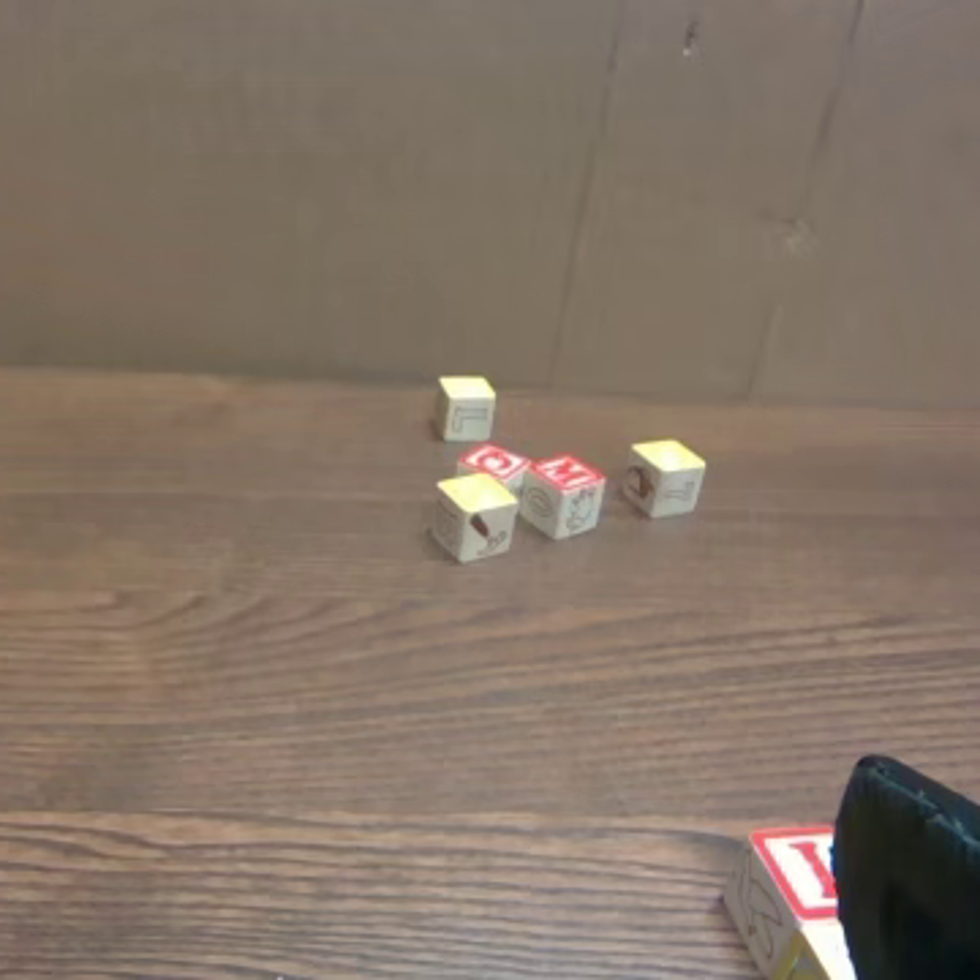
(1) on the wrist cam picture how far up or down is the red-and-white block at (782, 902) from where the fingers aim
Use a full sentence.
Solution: Looking through the wrist camera, the vertical separation between the gripper's forward line and the red-and-white block at (782, 902) is 141 millimeters down.
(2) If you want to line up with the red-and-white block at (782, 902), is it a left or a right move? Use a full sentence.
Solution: To center on the red-and-white block at (782, 902), the arm must translate right.
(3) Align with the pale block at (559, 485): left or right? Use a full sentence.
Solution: To bring the tool in line with the pale block at (559, 485), nudge it right.
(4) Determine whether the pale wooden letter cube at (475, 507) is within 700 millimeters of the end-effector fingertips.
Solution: yes
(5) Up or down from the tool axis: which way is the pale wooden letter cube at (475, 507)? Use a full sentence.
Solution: For pointing at the pale wooden letter cube at (475, 507), the required vertical shift in gripper coordinates is down.
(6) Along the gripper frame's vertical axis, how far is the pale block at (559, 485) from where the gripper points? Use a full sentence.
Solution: The gripper's vertical error to the pale block at (559, 485), expressed in its own frame, is 122 millimeters down.
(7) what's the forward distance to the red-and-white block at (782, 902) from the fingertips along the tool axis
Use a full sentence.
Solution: The along-axis distance from the fingertips to the red-and-white block at (782, 902) works out to 101 millimeters.
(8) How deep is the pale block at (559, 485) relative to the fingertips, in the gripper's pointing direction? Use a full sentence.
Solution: Along where the gripper points, the separation between its tips and the pale block at (559, 485) is 333 millimeters.
